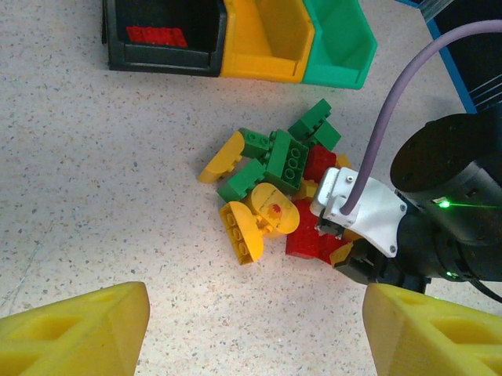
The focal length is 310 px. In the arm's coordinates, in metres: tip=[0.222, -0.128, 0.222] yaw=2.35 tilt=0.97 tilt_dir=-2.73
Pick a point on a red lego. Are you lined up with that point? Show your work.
Red lego: at (321, 158)
Going straight down, the gripper lands at: (144, 311)
Error right in the picture: about 0.176 m
Error up in the picture: about 0.176 m
Picture right, in the arm's axes = (cos(yaw), sin(yaw)) = (cos(2.35), sin(2.35)) = (-0.703, 0.711)
Picture up, in the arm's axes = (-sin(yaw), cos(yaw)) = (-0.711, -0.703)
Move = error right * picture right + error up * picture up = 0.176 * (-0.703, 0.711) + 0.176 * (-0.711, -0.703) = (-0.249, 0.001) m
New position = tip + move = (0.222, -0.128) + (-0.249, 0.001) = (-0.027, -0.127) m
Length of the move = sqrt((-0.249)^2 + 0.001^2) = 0.249 m
Lined up (within 0.02 m)? 0.249 >= 0.02, so no
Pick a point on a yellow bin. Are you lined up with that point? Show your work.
Yellow bin: at (271, 33)
Going straight down, the gripper lands at: (144, 311)
Error right in the picture: about 0.119 m
Error up in the picture: about 0.381 m
Picture right, in the arm's axes = (cos(yaw), sin(yaw)) = (cos(2.35), sin(2.35)) = (-0.703, 0.711)
Picture up, in the arm's axes = (-sin(yaw), cos(yaw)) = (-0.711, -0.703)
Move = error right * picture right + error up * picture up = 0.119 * (-0.703, 0.711) + 0.381 * (-0.711, -0.703) = (-0.355, -0.183) m
New position = tip + move = (0.222, -0.128) + (-0.355, -0.183) = (-0.133, -0.311) m
Length of the move = sqrt((-0.355)^2 + (-0.183)^2) = 0.399 m
Lined up (within 0.02 m)? 0.399 >= 0.02, so no
